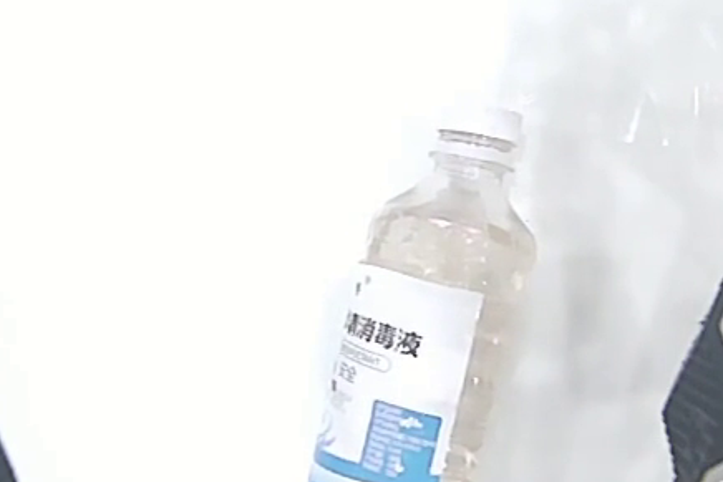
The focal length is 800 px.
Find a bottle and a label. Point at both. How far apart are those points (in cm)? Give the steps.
Bottle: at (448, 259), depth ≈ 27.2 cm
Label: at (395, 386), depth ≈ 26.8 cm
Gap across the image ≈ 4.7 cm
Depth gap = 27.2 - 26.8 = 0.4 cm
Total distance = sqrt(gap across the image^2 + depth gap^2) = sqrt(4.7^2 + 0.4^2) = 4.7 cm
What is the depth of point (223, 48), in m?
0.342
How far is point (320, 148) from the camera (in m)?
0.339
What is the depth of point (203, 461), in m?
0.347
